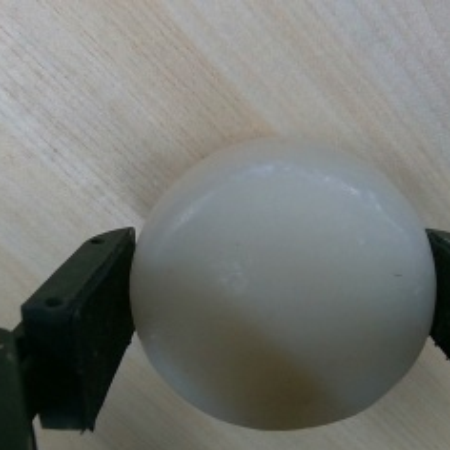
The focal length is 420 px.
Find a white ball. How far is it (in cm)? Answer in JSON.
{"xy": [283, 281], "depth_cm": 7.7}
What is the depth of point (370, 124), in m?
0.111
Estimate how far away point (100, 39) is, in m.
0.106
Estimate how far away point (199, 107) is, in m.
0.111
